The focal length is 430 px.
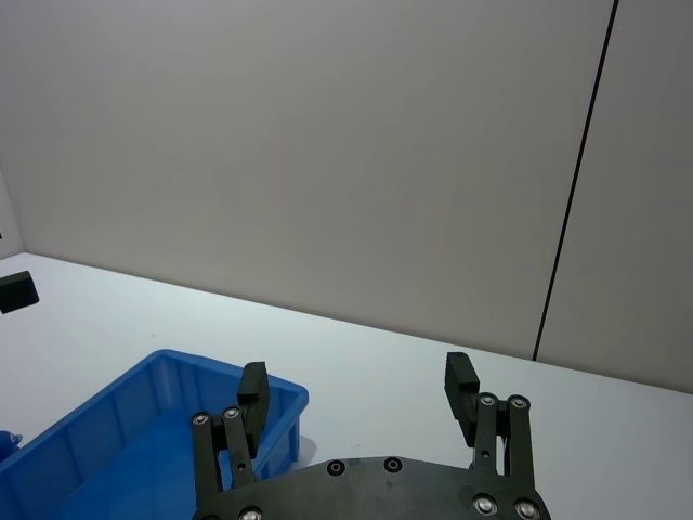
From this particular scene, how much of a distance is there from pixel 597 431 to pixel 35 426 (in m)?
0.60

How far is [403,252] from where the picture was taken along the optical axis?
578mm

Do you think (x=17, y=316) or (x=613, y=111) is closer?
(x=613, y=111)

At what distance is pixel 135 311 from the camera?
0.65 m

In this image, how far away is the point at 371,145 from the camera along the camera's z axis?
1.777 feet

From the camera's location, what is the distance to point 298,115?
56.2 centimetres

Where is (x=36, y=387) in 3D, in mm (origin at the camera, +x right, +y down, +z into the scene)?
(-361, 149, 495)

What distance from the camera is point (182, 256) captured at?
2.365ft

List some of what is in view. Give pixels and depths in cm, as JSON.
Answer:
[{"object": "box", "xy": [162, 379], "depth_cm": 44.5}]

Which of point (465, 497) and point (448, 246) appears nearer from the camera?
point (465, 497)

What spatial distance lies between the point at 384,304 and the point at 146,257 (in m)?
0.44

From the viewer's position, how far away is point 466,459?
41.7 cm

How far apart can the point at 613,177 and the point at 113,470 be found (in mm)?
580

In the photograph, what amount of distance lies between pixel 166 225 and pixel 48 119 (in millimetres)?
274

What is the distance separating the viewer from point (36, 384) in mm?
501

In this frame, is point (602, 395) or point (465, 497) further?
point (602, 395)

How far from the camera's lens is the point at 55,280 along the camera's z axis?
73.5 cm

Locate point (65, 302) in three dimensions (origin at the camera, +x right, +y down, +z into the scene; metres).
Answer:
(-0.438, 0.067, 0.664)
